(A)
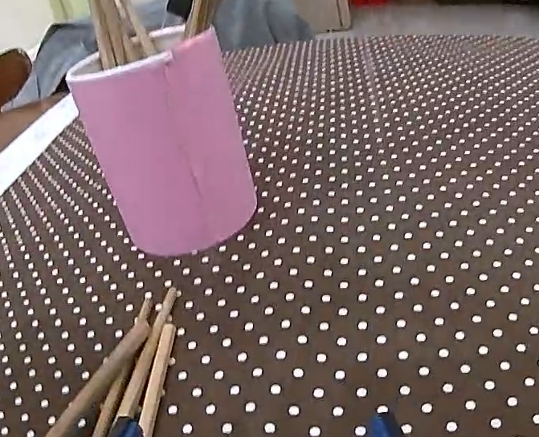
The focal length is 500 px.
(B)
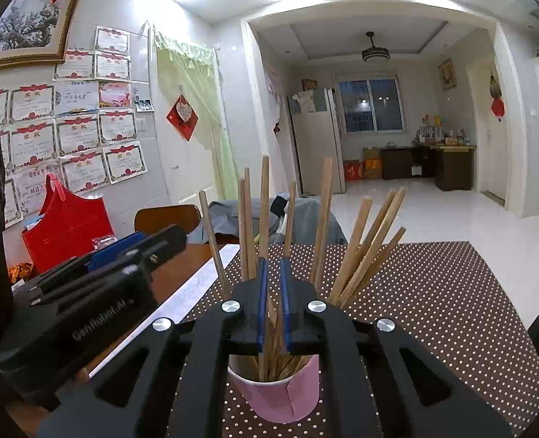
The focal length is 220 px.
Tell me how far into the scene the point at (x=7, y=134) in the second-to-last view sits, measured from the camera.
around 58.9 centimeters
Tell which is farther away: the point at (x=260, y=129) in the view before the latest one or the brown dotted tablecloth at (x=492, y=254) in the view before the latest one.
the point at (x=260, y=129) in the view before the latest one
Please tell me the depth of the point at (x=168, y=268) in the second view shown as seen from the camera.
around 54.4 centimeters
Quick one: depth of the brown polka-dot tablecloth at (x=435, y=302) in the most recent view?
around 27.0 centimeters
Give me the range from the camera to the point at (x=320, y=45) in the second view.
around 292.8 centimeters
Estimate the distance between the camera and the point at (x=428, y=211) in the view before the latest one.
around 27.0 centimeters
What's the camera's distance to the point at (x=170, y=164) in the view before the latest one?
around 24.5 centimeters
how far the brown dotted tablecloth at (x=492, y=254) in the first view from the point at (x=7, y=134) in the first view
around 59.1 centimeters
